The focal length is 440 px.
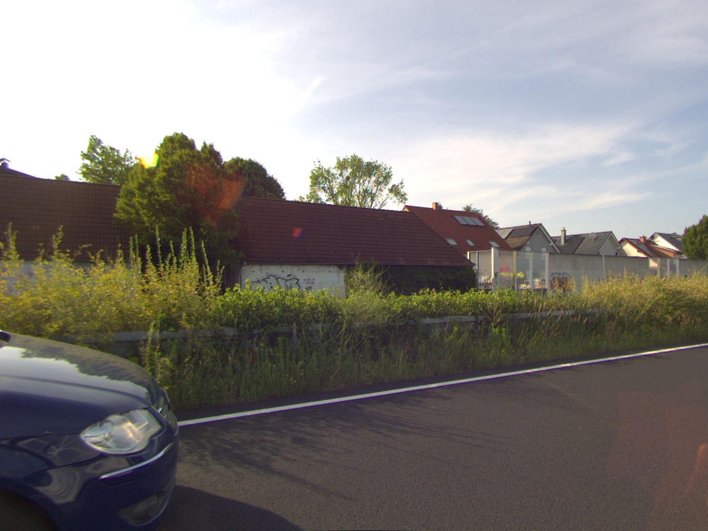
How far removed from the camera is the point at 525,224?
5329 centimetres

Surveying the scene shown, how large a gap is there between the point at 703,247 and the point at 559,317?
59177 millimetres

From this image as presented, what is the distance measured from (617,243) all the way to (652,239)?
18.5 meters

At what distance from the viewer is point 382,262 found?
2868 cm

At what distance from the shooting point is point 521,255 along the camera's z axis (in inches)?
2033

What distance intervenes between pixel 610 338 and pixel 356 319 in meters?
5.90

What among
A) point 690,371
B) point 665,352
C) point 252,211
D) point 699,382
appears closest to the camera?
point 699,382

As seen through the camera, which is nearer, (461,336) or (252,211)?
(461,336)

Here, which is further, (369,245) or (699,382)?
(369,245)

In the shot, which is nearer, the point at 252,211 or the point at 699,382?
the point at 699,382

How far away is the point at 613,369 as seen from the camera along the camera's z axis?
6.57 m

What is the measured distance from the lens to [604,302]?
10285 mm

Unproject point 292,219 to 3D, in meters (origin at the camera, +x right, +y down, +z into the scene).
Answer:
(-3.88, -2.79, 27.62)

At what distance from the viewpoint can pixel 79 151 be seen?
4634 cm

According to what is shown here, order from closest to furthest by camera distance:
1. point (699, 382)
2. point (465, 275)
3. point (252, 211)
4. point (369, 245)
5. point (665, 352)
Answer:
point (699, 382) < point (665, 352) < point (252, 211) < point (369, 245) < point (465, 275)

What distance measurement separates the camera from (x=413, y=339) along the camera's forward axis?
726 centimetres

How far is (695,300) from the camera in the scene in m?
11.5

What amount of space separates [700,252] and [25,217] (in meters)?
68.2

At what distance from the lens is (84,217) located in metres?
21.9

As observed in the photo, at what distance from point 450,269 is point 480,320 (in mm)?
23482

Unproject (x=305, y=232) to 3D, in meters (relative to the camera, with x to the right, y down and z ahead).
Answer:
(-2.99, -1.95, 27.33)

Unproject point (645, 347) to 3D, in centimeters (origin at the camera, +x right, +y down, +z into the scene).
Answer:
(575, 155, 841)

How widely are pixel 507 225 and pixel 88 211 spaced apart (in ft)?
156
